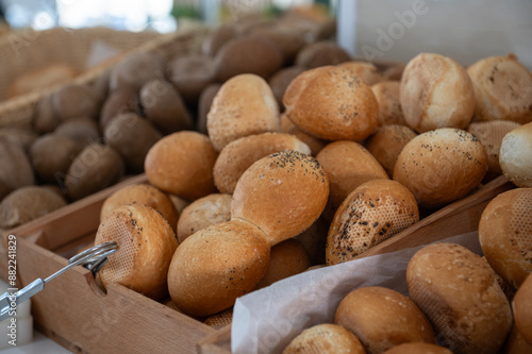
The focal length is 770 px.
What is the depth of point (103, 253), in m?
0.620
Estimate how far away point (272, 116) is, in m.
0.717
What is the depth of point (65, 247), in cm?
79.6
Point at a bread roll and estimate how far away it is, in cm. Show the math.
Pixel: (217, 267)
Edge pixels: (173, 301), (262, 232)
Apparent size = sqrt((262 - 173)^2 + (301 - 232)^2) = 113 px
Actual size ≈ 8.5 cm
Distance from the camera = focal length * actual size / apparent size = 770 * 8.5 / 113 = 57.9 cm
